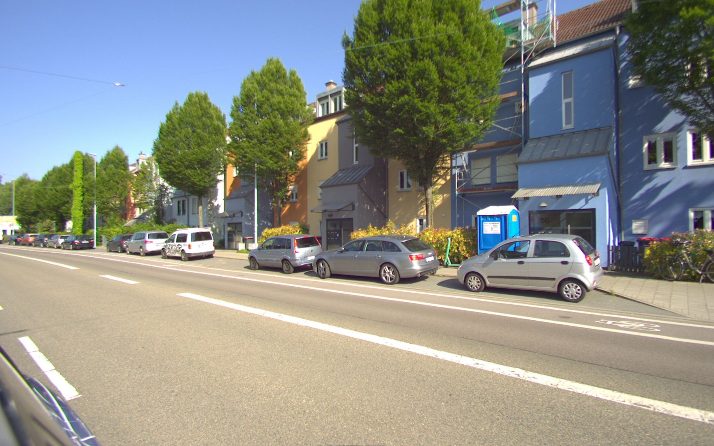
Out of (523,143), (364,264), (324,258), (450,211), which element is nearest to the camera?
(364,264)

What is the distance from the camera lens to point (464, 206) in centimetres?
1846

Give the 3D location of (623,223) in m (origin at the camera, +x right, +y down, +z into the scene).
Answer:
(10.39, 0.05, 14.15)

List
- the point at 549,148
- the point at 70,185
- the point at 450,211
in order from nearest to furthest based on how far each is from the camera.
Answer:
the point at 549,148
the point at 450,211
the point at 70,185

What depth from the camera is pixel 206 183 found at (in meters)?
29.5

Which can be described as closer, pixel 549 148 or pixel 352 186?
pixel 549 148

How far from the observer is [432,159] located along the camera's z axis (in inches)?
631

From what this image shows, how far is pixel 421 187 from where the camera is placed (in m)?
17.6

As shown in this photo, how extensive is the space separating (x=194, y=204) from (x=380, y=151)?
2596 centimetres

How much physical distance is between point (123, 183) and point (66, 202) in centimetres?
1186

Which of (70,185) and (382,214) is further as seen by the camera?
(70,185)

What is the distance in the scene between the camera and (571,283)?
8.54 m

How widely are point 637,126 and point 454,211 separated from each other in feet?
26.2

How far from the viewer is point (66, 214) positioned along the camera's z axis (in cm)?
4791

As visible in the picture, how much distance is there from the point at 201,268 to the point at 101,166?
31709 mm

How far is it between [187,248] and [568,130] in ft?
65.1

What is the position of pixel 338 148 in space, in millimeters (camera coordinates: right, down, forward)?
(-771, -4393, 23047)

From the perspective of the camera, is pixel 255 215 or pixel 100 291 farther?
pixel 255 215

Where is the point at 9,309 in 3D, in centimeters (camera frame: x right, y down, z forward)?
(-675, 168, 731)

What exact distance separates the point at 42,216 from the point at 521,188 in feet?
206

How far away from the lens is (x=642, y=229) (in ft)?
45.6

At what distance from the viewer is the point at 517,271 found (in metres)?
9.26

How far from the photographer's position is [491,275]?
9.71 m
